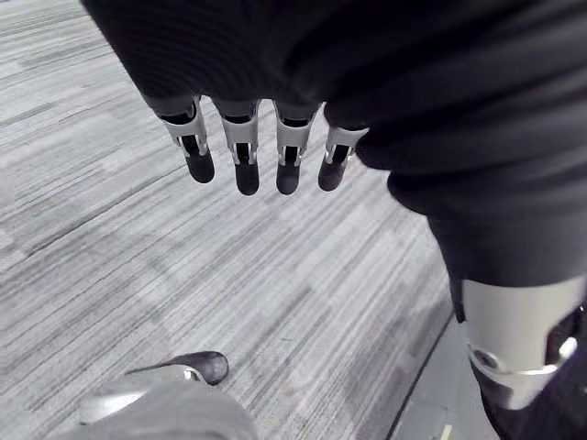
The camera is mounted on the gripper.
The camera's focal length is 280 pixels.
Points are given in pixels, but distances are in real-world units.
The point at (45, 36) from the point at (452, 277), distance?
about 104.8 centimeters

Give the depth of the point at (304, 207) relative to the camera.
about 74.3 centimeters

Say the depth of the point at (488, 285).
about 8.0 centimeters

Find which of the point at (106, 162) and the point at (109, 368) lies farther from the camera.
the point at (106, 162)

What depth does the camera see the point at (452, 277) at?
about 8.8 centimeters

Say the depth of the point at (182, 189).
about 64.8 centimeters

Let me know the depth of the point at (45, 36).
about 68.7 centimeters

